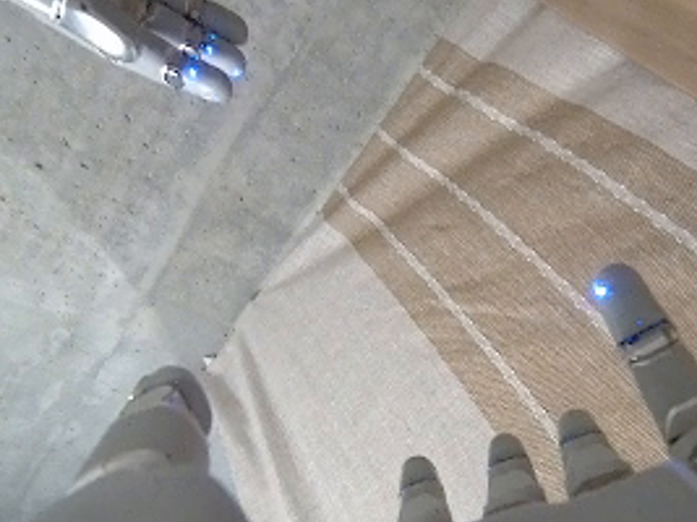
more distant: pixel (311, 215) or pixel (84, 181): Pixel (311, 215)
more distant: pixel (666, 103) or pixel (37, 405): Pixel (37, 405)
more distant: pixel (479, 87) or pixel (619, 233): Pixel (479, 87)
pixel (304, 301) distance from viewpoint: 40 inches
Euclidean pixel (619, 233)–pixel (666, 103): 6 inches
pixel (479, 87) to pixel (304, 301) straight line: 17 inches
